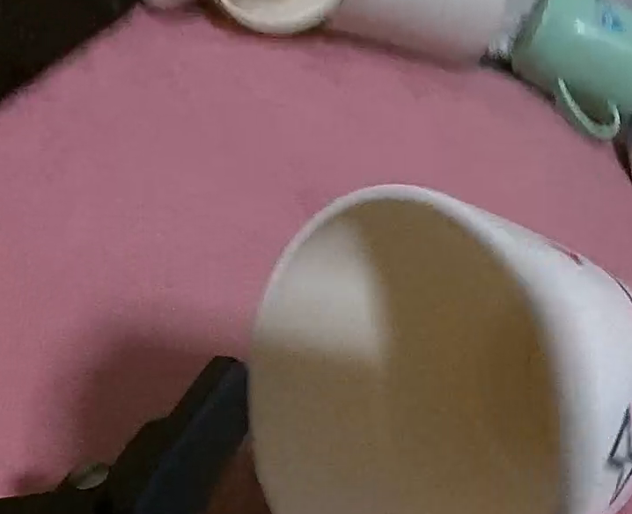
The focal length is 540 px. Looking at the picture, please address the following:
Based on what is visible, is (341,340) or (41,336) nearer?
(341,340)

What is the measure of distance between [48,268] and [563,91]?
0.323 meters

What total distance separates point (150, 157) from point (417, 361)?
0.425 ft

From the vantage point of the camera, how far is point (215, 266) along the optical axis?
0.172 metres

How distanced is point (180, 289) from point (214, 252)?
0.019 meters

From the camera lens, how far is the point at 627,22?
30.1 cm

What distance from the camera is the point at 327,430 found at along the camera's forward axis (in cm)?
11.3

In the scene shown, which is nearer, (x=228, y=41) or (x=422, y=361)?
(x=422, y=361)

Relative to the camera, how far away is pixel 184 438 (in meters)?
0.090

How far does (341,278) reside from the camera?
4.38 inches

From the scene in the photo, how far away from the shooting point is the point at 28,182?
6.74 inches

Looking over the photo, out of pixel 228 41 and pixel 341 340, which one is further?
pixel 228 41

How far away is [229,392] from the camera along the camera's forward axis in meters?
0.107

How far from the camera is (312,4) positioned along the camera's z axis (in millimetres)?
272

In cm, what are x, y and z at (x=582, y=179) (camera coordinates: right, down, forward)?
(15.6, -4.5, 28.9)

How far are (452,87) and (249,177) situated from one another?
0.165 metres

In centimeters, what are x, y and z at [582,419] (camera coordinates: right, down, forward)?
(3.3, 2.2, 6.2)
